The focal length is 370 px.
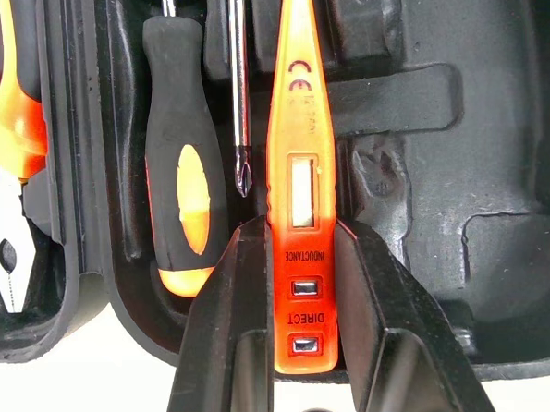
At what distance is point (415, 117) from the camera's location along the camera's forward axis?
11.0 cm

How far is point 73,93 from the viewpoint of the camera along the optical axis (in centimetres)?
10.6

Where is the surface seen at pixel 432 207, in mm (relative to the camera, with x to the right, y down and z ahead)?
(47, 0, 111)

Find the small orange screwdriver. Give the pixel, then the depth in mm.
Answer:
[299,171], 90 mm

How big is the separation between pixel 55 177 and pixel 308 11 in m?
0.085

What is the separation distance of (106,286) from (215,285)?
0.184 ft

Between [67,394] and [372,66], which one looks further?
[67,394]

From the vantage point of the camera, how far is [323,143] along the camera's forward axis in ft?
0.297

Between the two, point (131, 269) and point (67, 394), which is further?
point (67, 394)

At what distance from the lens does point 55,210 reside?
10.8 centimetres

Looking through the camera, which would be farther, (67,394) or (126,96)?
(67,394)

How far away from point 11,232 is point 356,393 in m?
0.114

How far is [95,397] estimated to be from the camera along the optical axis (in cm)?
14.0

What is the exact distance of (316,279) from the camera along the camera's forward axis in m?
0.090

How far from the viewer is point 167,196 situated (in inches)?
4.14

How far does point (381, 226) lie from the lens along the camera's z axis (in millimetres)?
109

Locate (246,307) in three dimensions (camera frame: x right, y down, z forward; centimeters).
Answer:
(-0.5, 1.8, 6.3)

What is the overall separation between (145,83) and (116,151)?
0.023m
